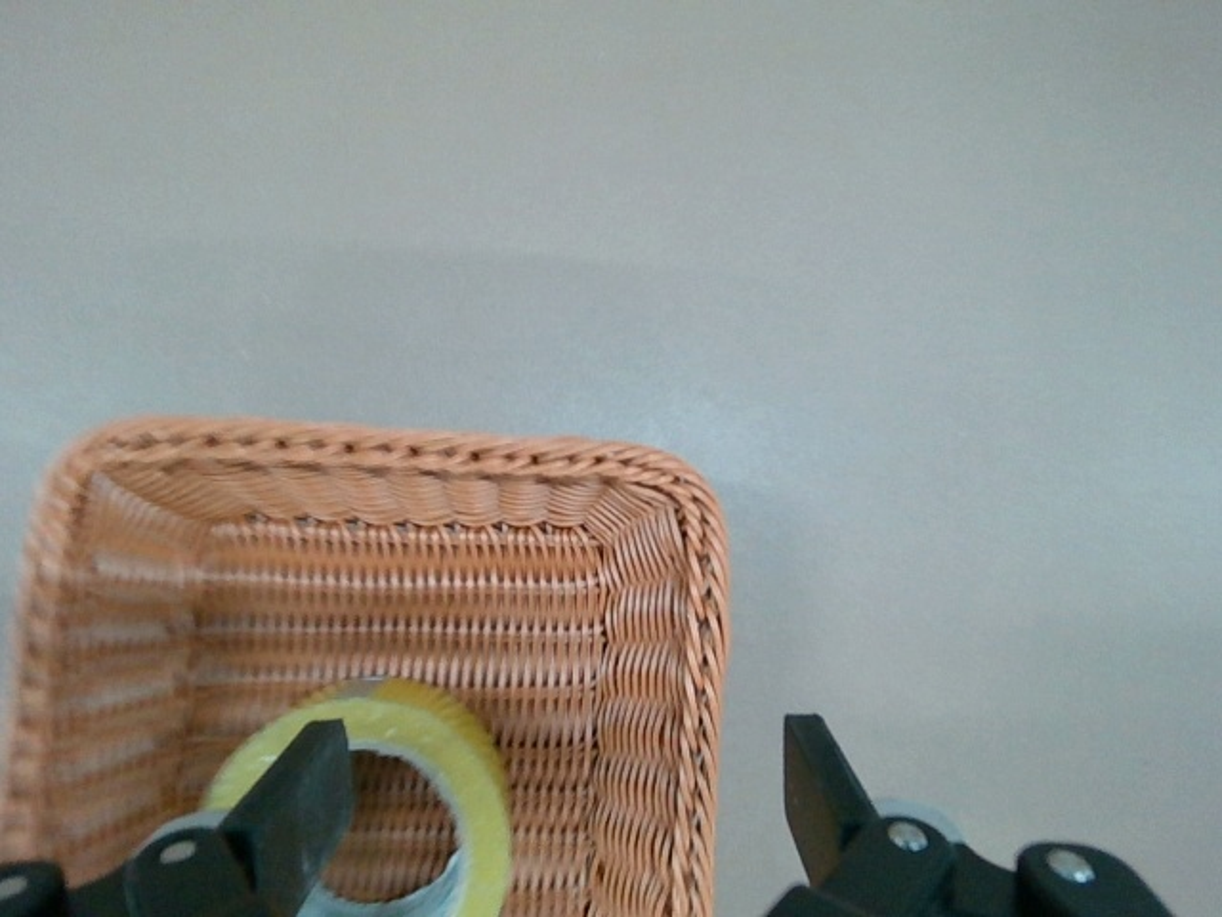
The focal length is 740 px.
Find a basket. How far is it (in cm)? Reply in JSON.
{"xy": [222, 568], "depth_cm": 30.5}
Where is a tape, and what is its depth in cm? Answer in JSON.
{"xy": [409, 721], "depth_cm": 26.8}
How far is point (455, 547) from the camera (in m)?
0.318
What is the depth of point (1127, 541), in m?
0.367
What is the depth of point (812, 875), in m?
0.124
